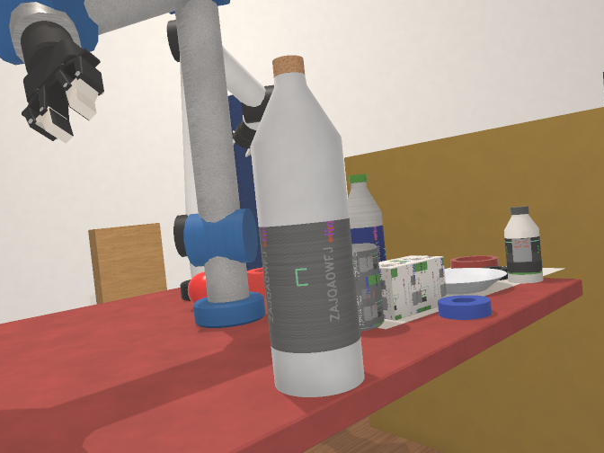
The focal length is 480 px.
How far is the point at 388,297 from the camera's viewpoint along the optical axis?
2.229 feet

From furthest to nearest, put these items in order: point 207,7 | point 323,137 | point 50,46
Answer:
1. point 207,7
2. point 50,46
3. point 323,137

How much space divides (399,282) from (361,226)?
13.0 cm

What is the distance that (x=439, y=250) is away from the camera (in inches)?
56.85

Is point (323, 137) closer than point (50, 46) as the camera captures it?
Yes

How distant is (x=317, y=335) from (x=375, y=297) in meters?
0.226

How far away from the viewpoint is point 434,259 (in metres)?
0.729

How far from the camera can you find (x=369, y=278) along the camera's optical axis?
63.6 centimetres

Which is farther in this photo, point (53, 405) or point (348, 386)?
point (53, 405)

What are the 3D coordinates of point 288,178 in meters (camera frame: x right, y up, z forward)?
(-0.012, 0.042, 0.426)

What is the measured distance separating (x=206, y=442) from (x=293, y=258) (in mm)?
163

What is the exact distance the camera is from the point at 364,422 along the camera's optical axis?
68.91 inches

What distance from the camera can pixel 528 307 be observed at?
689 mm

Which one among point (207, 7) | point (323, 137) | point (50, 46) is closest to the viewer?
point (323, 137)

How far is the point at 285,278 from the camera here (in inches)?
17.07

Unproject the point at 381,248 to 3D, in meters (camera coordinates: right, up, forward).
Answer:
(0.129, -0.036, 0.786)

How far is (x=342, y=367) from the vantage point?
43.7 cm

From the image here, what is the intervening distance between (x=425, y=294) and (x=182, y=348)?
0.353m

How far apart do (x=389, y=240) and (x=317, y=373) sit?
3.863 feet

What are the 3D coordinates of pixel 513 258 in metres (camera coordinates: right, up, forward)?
(0.372, -0.056, 0.854)

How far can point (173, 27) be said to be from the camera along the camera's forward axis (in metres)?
1.091

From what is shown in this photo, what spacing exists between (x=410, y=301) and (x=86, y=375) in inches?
16.98
